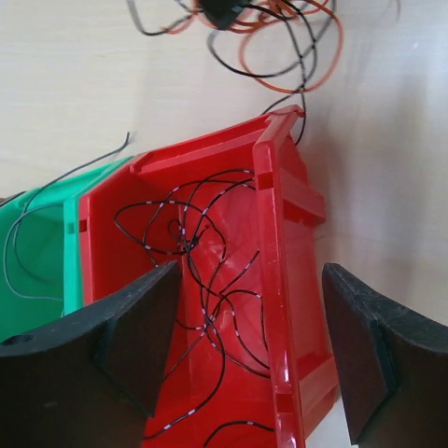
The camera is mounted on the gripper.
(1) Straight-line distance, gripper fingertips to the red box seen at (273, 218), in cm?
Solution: 2.4 cm
